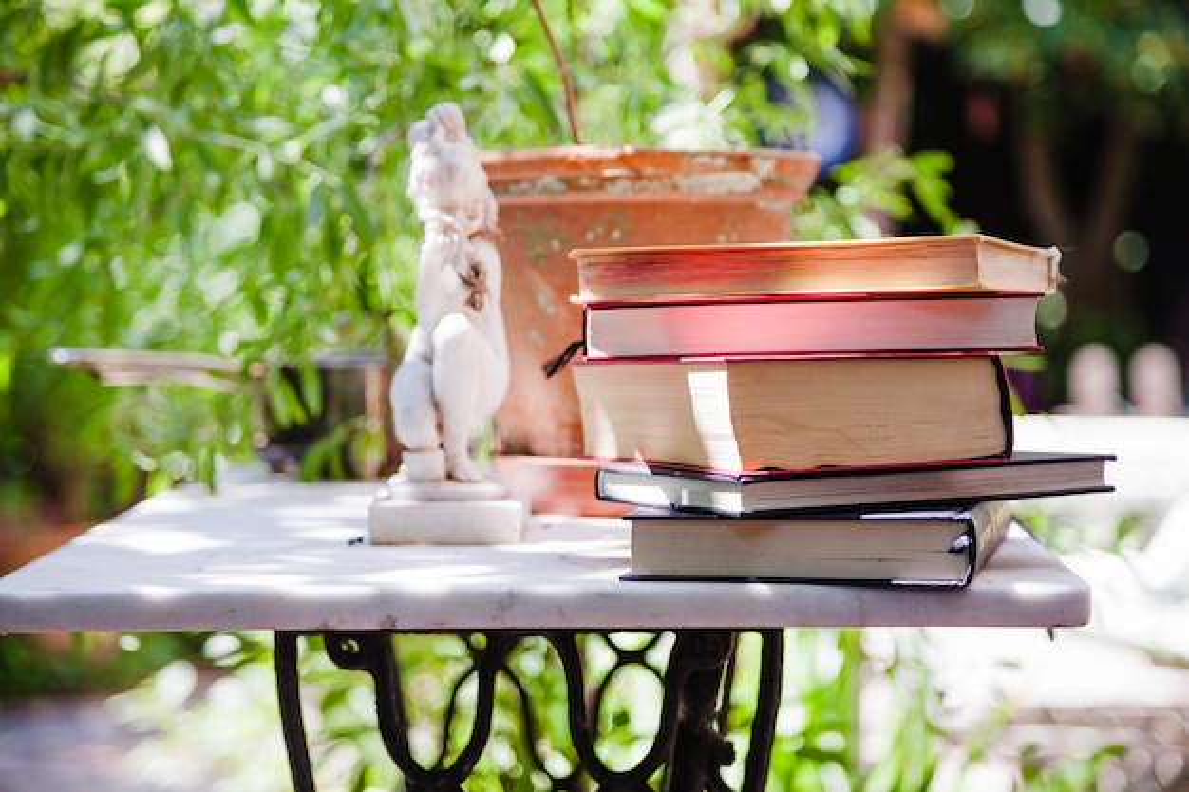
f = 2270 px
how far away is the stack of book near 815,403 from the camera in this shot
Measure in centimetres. 102.9 centimetres.
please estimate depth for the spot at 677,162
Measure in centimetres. 126.5 centimetres.
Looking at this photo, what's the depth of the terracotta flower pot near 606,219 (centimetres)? 129.6 centimetres.
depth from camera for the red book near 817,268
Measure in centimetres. 102.5 centimetres.
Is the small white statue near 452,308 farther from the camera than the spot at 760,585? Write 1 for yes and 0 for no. 1
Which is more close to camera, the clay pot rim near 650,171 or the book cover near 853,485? The book cover.
